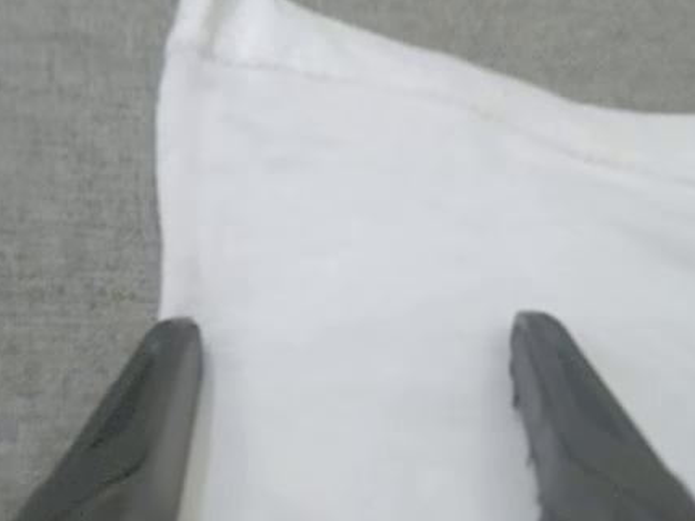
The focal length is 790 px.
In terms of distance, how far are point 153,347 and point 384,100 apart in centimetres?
5.6

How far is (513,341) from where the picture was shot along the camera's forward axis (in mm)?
100

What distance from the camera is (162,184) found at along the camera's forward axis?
0.11 meters

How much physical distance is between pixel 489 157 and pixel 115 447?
2.81 inches

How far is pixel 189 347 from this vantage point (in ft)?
0.30

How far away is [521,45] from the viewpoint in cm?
13.4

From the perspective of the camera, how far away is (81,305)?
0.09 meters

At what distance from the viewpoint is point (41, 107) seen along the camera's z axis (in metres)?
0.11

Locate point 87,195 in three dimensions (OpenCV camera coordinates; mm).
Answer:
(-33, -8, 102)

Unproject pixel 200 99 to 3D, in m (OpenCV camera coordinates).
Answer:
(-0.021, -0.024, 0.116)

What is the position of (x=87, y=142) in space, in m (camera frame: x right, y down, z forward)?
(-0.035, -0.016, 0.106)

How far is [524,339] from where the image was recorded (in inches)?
3.77

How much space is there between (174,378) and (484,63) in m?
0.07

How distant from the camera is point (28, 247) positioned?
0.314ft

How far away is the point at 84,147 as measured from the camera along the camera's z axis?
105 millimetres
